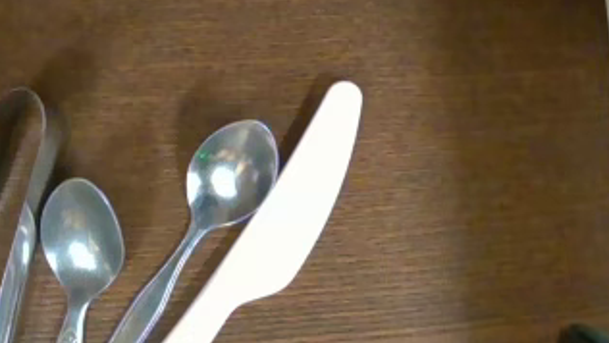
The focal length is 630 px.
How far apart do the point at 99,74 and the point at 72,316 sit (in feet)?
0.272

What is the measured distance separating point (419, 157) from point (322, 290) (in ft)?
0.181

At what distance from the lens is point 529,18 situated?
0.219 meters

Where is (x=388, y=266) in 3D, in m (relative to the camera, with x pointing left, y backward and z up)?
(-0.027, -0.213, -0.032)

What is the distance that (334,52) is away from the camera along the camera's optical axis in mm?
215

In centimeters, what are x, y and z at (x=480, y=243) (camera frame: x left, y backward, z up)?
(-5.8, -21.5, -2.4)

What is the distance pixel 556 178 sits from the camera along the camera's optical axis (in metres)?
0.217

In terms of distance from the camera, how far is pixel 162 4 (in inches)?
8.35

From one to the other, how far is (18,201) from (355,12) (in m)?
0.133

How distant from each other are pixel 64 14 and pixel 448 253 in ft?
0.508

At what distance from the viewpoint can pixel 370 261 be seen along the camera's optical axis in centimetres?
21.3

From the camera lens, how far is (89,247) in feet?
0.633

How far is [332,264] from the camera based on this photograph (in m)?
0.212

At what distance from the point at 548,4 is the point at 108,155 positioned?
0.160m

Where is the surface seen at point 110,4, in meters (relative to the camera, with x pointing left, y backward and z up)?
(0.068, -0.211, 0.058)

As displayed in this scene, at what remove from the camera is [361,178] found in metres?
0.214

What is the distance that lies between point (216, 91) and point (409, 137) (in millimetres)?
67

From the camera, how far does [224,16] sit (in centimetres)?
21.3
